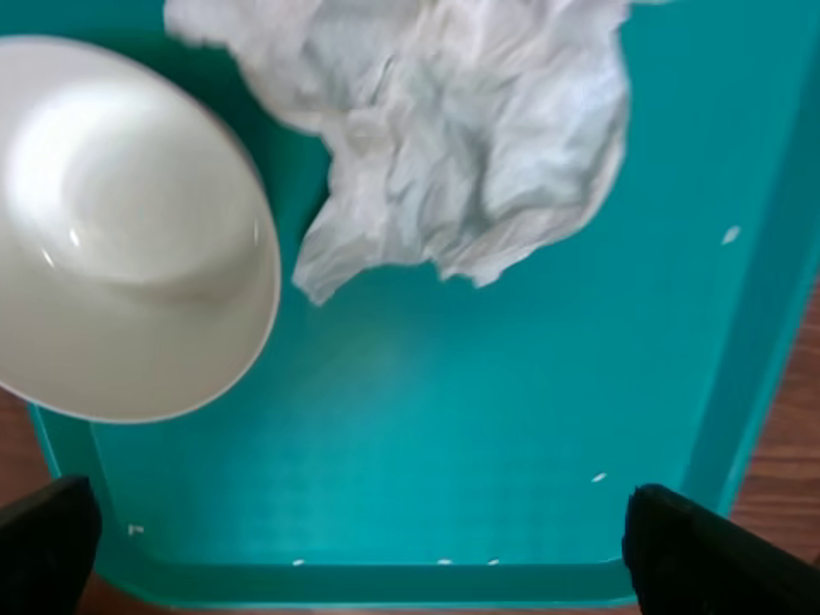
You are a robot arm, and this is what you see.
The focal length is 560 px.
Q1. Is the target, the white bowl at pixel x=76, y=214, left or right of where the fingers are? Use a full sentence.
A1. The white bowl lies to the gripper's left.

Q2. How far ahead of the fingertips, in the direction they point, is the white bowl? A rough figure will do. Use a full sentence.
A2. Depth-wise, along the approach, the white bowl lies in front of the fingers by 12 cm.

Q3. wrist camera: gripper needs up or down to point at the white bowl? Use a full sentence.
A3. Aiming the end effector at the white bowl requires, in the camera image, a move up.

